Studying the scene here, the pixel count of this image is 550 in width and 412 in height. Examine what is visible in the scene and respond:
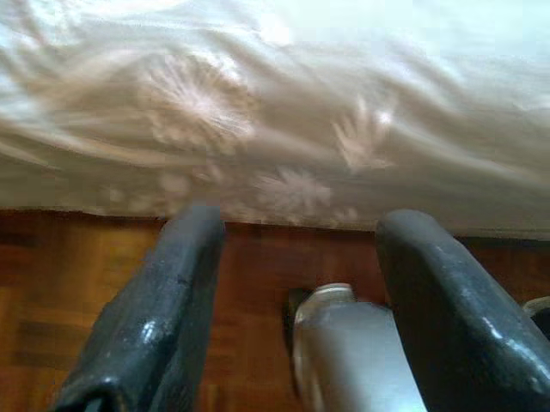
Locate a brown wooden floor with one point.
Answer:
(51,291)

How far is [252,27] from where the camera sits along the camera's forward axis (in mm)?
265

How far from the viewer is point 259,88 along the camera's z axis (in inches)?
10.44

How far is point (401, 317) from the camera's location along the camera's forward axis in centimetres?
8.7

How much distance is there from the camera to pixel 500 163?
286 millimetres

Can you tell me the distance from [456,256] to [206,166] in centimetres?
25.5

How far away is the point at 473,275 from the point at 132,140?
0.892ft

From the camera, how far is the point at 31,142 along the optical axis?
27.9 cm

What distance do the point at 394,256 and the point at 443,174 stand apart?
236mm

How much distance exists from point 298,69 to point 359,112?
5.7cm

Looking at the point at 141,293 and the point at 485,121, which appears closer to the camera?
the point at 141,293

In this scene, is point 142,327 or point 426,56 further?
point 426,56

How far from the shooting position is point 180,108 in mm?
268

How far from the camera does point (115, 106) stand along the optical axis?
0.877 ft

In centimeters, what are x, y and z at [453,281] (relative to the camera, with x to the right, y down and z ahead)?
(3.4, 1.4, 6.5)

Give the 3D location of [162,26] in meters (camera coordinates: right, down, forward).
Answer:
(-0.085, -0.138, 0.263)

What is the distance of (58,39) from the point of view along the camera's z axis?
0.854 ft
